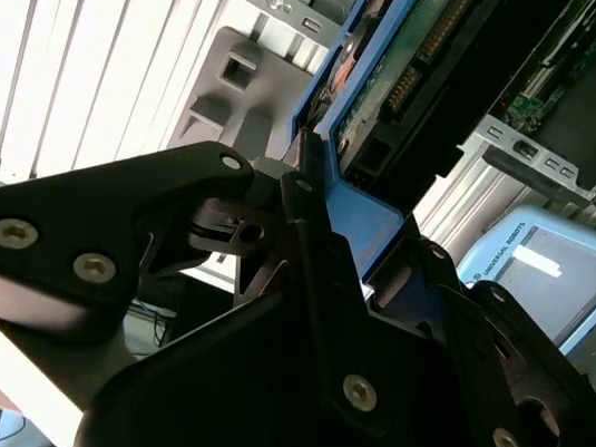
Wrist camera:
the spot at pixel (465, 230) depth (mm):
543
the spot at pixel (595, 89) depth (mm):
400
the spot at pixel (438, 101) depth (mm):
121
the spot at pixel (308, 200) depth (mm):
110
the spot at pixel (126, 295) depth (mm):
68
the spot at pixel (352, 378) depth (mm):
67
